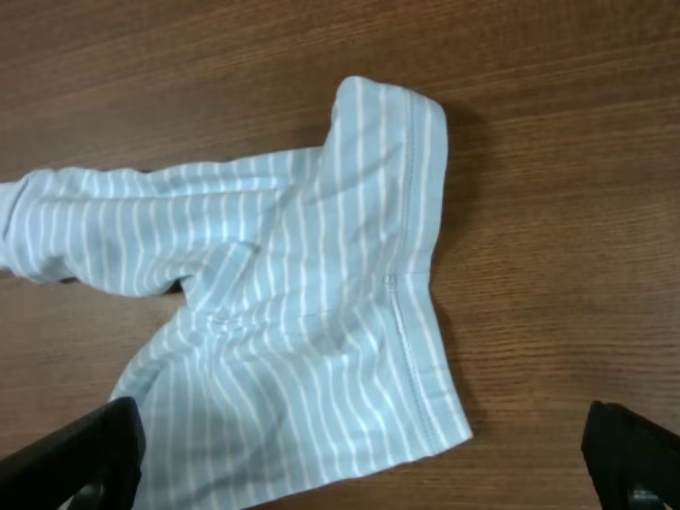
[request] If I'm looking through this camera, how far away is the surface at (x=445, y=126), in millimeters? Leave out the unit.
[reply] 213
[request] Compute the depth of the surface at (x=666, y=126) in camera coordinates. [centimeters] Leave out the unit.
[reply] 20.3
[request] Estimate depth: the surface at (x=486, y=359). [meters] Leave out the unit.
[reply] 0.223
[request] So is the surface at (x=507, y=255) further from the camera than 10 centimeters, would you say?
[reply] Yes.
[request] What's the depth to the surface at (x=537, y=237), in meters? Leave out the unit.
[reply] 0.218
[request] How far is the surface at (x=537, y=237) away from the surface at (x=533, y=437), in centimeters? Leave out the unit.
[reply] 9.7
